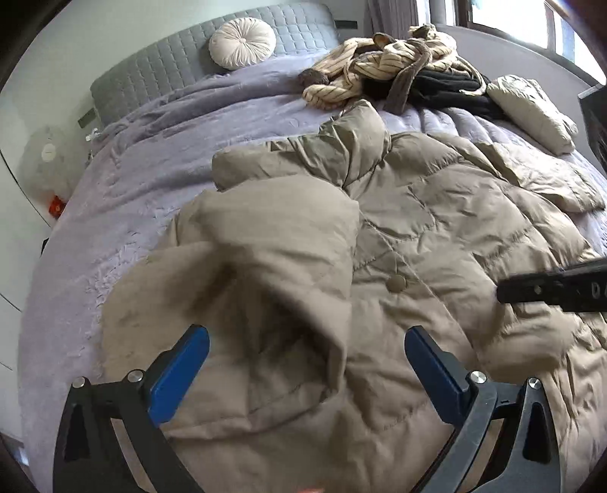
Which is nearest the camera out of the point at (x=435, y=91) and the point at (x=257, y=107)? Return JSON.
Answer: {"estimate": "point at (x=435, y=91)"}
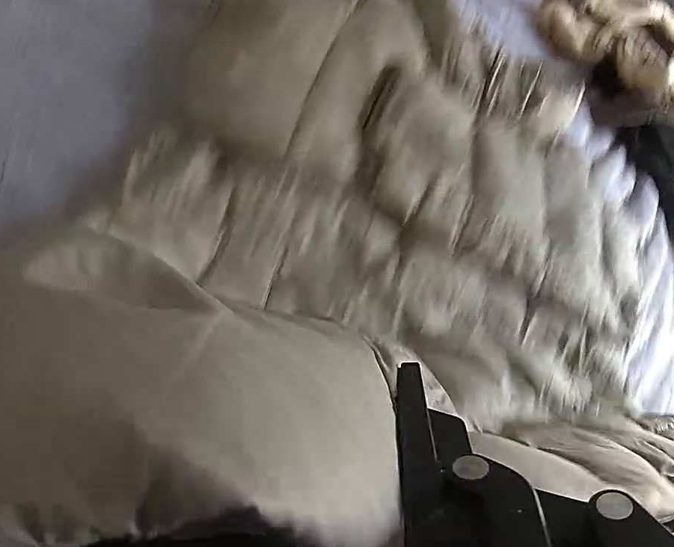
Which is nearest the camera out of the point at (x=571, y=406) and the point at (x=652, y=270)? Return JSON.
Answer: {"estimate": "point at (x=571, y=406)"}
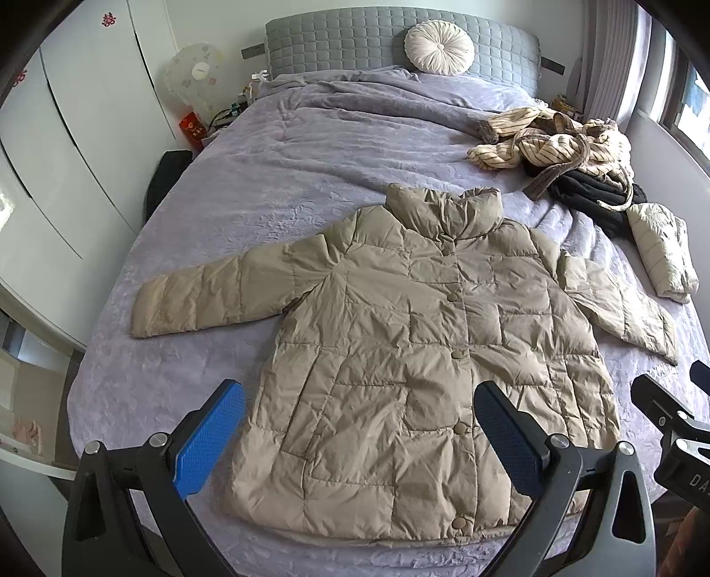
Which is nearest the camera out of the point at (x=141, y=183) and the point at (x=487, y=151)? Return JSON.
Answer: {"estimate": "point at (x=487, y=151)"}
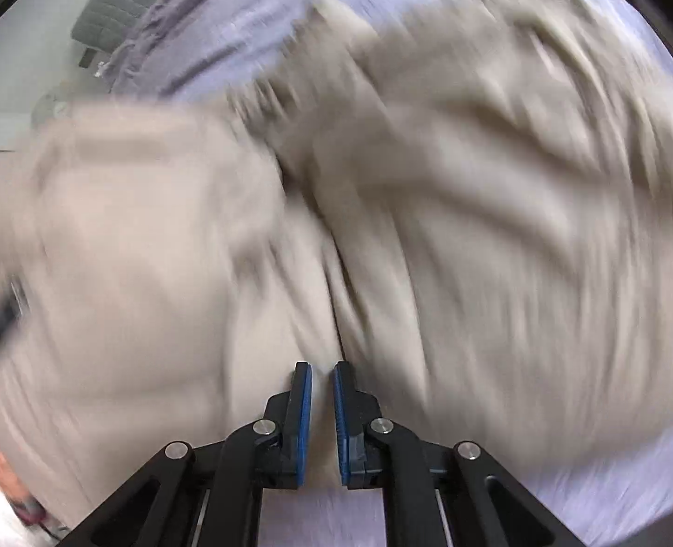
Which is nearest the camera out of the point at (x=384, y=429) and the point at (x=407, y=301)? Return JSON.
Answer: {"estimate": "point at (x=384, y=429)"}
